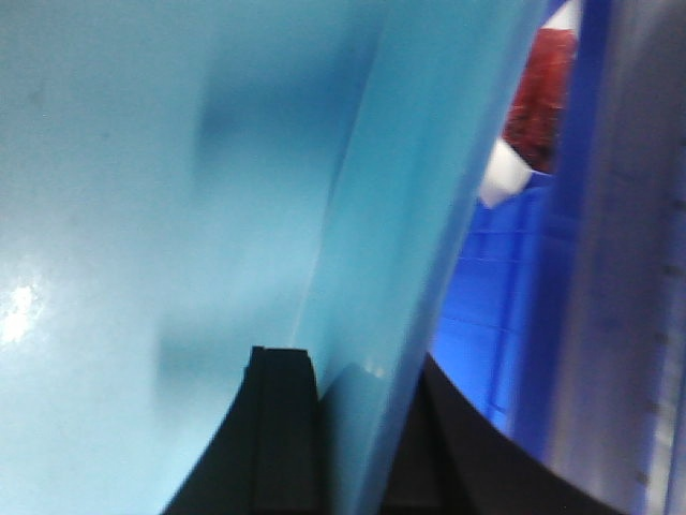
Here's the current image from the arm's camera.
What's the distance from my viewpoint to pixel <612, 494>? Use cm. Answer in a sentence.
The distance between the lens and pixel <612, 494> is 24.8 centimetres.
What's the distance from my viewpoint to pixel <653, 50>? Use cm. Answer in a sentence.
The distance between the lens and pixel <653, 50> is 25.0 centimetres.
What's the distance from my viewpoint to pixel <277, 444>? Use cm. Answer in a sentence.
The distance between the lens and pixel <277, 444> is 8.3 centimetres.
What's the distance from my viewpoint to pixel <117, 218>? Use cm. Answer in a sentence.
The distance between the lens and pixel <117, 218> is 16.8 centimetres.
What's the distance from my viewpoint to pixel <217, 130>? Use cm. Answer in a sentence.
The distance between the lens and pixel <217, 130> is 17.1 centimetres.
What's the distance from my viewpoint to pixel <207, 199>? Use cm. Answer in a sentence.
The distance between the lens and pixel <207, 199> is 17.3 centimetres.
